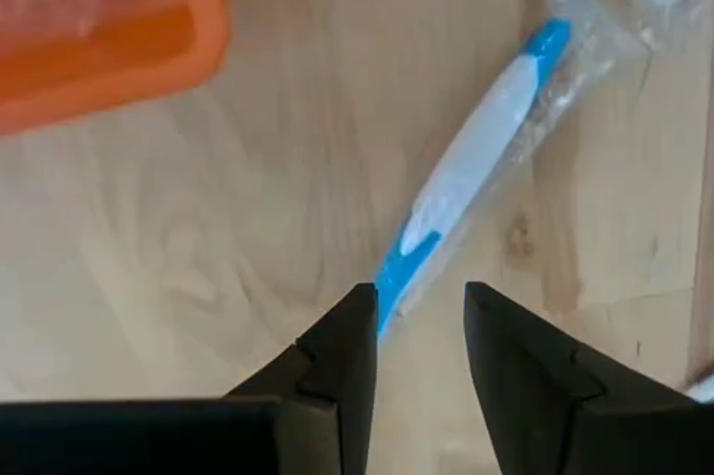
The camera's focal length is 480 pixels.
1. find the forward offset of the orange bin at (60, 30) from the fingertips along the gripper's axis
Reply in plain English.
Close to 2.7 cm.
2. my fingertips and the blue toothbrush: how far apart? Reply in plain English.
Around 3.9 cm, I'd say.
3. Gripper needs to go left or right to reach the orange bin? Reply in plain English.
Left!
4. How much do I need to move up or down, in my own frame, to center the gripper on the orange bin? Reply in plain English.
Jog 5.9 cm up.
